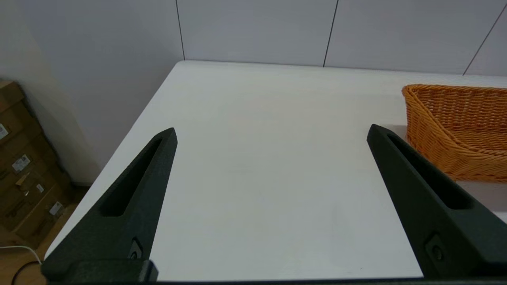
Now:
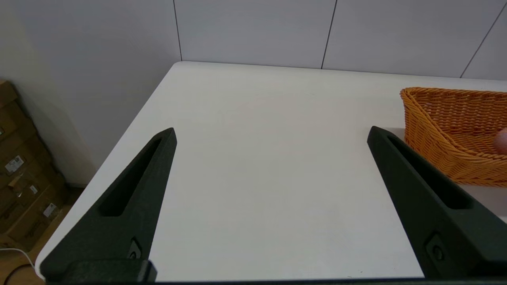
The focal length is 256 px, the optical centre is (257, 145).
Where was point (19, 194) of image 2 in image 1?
[26, 193]
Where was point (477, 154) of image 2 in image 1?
[479, 150]
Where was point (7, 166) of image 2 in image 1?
[14, 165]
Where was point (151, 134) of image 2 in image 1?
[153, 135]
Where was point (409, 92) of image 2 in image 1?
[411, 89]
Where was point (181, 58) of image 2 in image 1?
[184, 57]
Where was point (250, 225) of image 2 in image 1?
[251, 222]
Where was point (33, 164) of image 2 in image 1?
[39, 163]
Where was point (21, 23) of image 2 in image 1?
[26, 24]
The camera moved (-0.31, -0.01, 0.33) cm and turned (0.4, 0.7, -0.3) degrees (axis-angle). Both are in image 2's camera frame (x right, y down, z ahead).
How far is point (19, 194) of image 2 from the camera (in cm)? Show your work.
Same point in image 1: (26, 193)
Lens distortion: small
With the camera's turn undone = (26, 193) rotated by (-0.4, -0.7, 0.3) degrees = (20, 194)
Parallax in x = 20 - 19 = 1 px, too small to triangulate
Estimated depth ≈ 91.6 cm
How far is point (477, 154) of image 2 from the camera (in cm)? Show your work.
Same point in image 1: (479, 150)
Lens distortion: small
With the camera's turn undone = (479, 150) rotated by (-0.4, -0.7, 0.3) degrees = (474, 153)
Parallax in x = 474 - 477 = -3 px, too small to triangulate
Estimated depth ≈ 32.5 cm
